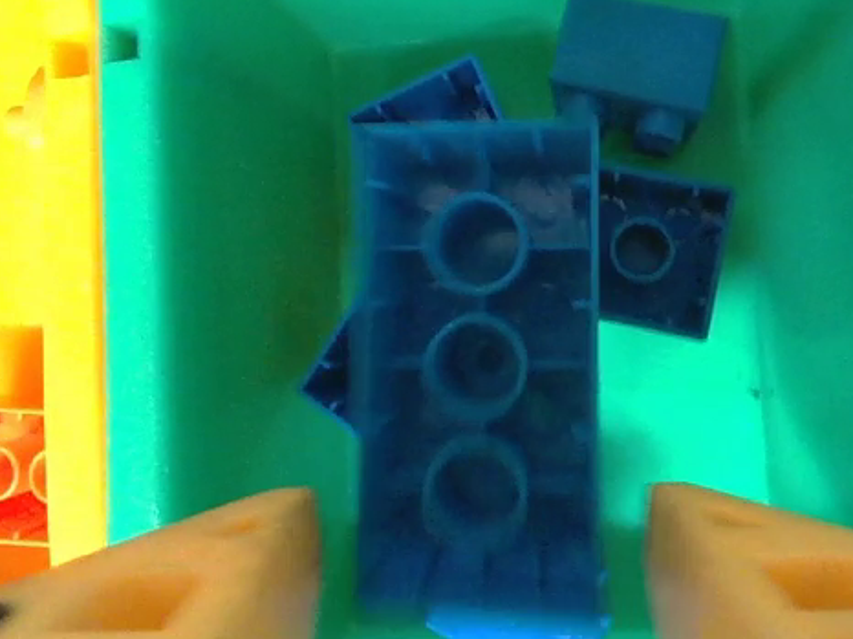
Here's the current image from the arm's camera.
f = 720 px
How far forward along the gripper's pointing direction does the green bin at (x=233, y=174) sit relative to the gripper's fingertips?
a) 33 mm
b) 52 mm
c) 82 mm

b)

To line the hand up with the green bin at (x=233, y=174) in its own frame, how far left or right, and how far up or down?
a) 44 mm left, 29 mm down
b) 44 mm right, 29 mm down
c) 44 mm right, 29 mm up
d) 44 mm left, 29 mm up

d)

